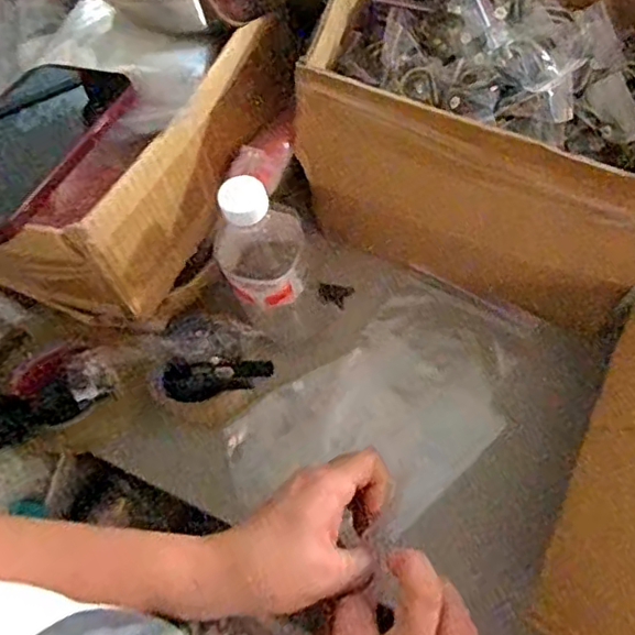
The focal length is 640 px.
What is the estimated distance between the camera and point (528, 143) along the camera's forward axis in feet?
1.356

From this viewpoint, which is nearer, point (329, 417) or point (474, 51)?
point (474, 51)

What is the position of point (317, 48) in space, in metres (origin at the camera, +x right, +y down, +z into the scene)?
(0.001, -0.200, 0.460)

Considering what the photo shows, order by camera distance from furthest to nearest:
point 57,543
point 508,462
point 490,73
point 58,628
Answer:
point 508,462, point 490,73, point 57,543, point 58,628

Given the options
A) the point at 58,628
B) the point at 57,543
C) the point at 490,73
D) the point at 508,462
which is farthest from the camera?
the point at 508,462

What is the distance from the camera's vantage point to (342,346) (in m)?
0.633

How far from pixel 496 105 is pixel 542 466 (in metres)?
0.309

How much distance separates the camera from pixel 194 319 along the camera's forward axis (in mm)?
581

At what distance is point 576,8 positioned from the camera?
1.697ft

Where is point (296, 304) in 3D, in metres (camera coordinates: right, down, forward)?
(-0.016, -0.016, 0.639)

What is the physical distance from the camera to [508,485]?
21.90 inches

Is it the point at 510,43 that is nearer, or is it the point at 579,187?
the point at 579,187

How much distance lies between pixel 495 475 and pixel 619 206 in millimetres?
263

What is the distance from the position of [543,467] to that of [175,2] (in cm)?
47.6

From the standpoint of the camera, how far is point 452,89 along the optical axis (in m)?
0.509

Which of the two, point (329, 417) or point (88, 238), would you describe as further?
point (329, 417)

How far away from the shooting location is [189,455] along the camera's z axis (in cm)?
61.5

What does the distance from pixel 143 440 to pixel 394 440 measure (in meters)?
0.219

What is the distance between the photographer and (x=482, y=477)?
1.870 ft

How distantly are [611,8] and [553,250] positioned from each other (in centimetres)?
22.8

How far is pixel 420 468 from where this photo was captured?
1.935ft

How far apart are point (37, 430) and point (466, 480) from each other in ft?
1.203

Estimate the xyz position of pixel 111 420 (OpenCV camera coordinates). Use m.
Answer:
(-0.169, 0.082, 0.602)
